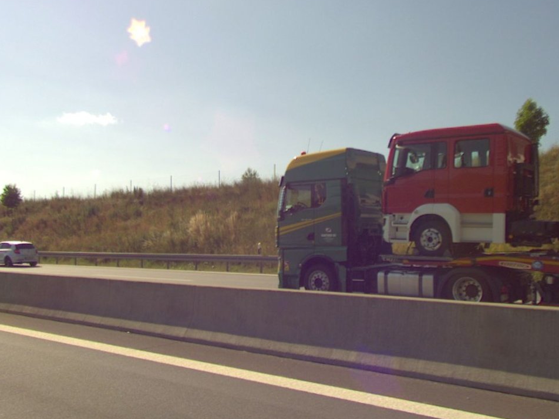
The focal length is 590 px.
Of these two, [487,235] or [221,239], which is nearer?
[487,235]

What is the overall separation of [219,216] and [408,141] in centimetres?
2439

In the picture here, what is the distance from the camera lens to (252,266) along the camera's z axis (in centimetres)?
3036

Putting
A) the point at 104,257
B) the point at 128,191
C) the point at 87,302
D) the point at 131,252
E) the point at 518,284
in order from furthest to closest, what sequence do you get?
the point at 128,191 → the point at 131,252 → the point at 104,257 → the point at 518,284 → the point at 87,302

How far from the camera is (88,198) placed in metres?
51.5

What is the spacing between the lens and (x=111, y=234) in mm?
40799

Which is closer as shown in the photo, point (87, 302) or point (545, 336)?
point (545, 336)

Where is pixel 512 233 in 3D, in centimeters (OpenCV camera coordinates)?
(459, 47, 1207)

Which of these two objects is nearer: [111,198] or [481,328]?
[481,328]

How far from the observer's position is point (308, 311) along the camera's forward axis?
7079 mm

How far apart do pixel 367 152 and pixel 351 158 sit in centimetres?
42

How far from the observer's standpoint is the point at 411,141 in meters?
13.3

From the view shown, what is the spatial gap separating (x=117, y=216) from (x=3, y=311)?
32.9 m

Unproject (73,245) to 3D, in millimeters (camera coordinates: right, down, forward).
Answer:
(-15017, 2509, 41566)

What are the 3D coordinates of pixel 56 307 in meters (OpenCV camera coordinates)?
(-3.98, 1.69, 10.11)

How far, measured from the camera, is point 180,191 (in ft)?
146

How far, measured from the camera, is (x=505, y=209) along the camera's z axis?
12.0 meters

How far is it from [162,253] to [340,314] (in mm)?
29097

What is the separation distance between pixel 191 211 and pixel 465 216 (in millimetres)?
28355

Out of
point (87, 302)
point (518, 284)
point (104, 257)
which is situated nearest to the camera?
point (87, 302)

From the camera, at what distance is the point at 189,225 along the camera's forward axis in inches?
1456

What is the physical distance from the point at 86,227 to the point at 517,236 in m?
36.6

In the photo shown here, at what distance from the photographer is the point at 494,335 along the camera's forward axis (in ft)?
19.1
